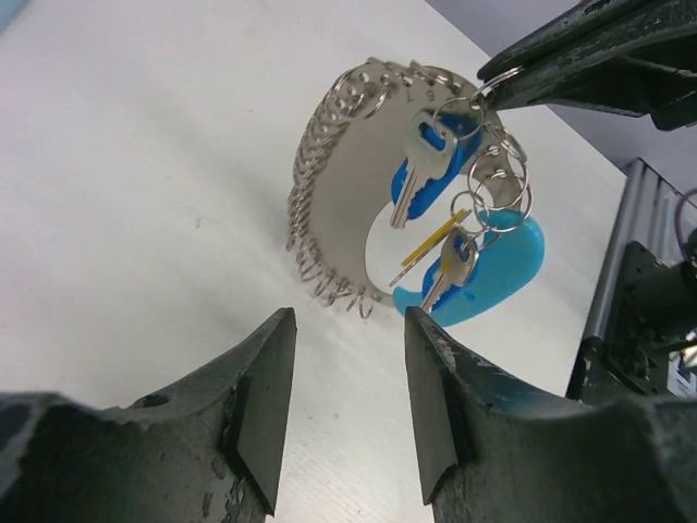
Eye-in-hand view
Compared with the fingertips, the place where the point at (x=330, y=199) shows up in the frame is higher.
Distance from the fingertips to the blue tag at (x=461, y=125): 8 cm.
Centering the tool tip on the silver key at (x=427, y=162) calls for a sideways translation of 3 cm to the right.
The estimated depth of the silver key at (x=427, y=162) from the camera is 17 cm.
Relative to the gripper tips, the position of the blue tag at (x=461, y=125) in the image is higher.
